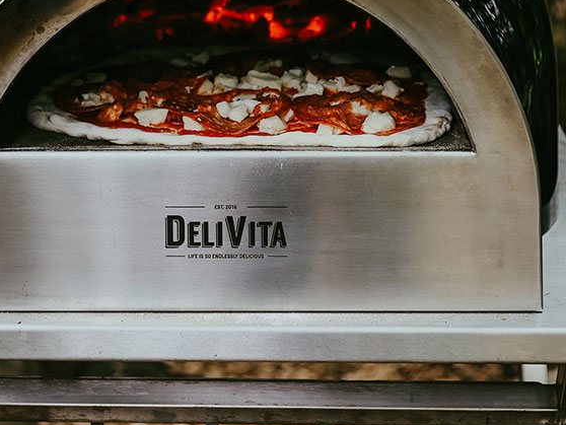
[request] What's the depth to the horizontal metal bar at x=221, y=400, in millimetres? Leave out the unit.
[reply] 1163
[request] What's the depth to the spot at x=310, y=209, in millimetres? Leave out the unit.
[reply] 1132
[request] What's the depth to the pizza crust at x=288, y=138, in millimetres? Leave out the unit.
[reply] 1164
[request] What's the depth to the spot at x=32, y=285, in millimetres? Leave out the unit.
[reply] 1154
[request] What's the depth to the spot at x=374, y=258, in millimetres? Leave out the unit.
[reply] 1134
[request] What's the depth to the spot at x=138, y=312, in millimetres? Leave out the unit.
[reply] 1149
